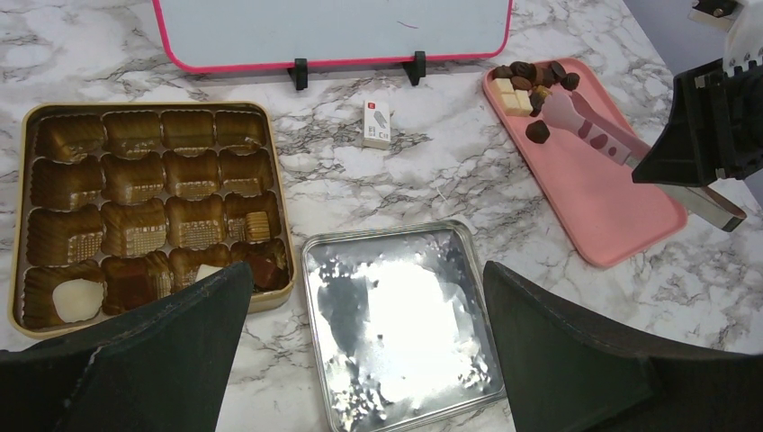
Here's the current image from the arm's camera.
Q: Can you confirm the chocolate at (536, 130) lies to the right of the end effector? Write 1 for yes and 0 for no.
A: 1
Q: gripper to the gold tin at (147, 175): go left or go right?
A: Left
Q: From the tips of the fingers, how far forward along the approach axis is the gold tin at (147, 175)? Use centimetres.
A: 16.2 centimetres
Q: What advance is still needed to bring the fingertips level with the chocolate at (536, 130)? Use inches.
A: 13.4 inches
